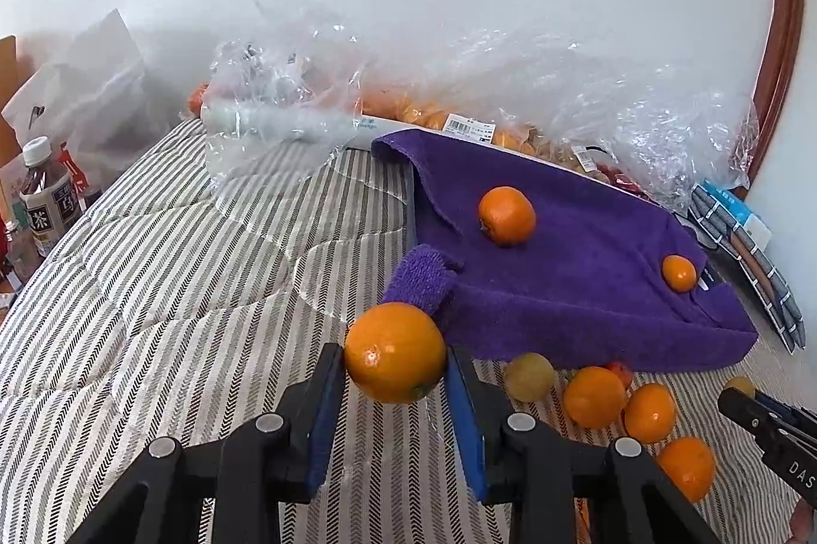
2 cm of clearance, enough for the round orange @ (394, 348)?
Nope
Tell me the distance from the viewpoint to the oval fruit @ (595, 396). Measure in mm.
It's roughly 146 mm from the lens.
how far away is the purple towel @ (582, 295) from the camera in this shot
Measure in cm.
About 23.5 cm from the camera.
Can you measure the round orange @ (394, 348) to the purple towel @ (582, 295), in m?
My estimate is 0.186 m.
